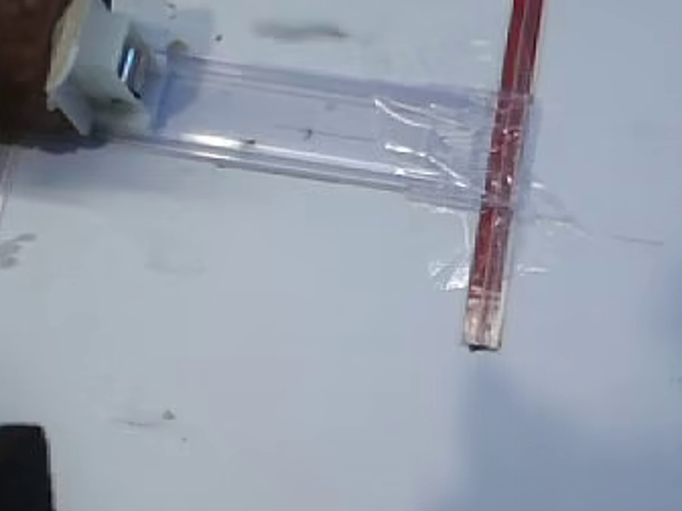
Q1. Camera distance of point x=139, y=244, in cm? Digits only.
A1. 32.5

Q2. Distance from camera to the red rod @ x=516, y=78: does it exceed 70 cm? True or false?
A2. False

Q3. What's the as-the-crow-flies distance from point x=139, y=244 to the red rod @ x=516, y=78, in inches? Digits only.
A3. 5.4

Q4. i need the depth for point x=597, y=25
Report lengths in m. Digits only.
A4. 0.335

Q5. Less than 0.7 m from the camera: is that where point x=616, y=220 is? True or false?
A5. True

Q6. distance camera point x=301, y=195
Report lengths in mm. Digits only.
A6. 326

